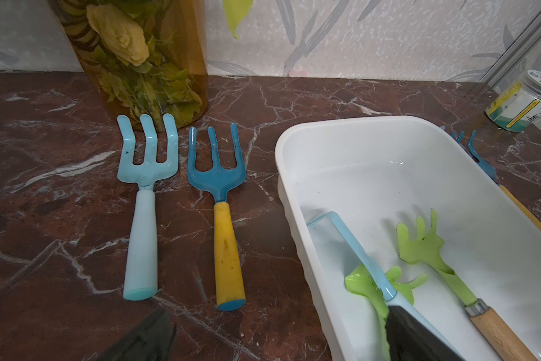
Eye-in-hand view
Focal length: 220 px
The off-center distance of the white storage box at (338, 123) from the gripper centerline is 3 inches to the right.
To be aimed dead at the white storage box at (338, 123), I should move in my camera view up.
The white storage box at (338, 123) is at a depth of 10 inches.
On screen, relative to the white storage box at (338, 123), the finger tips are lower.
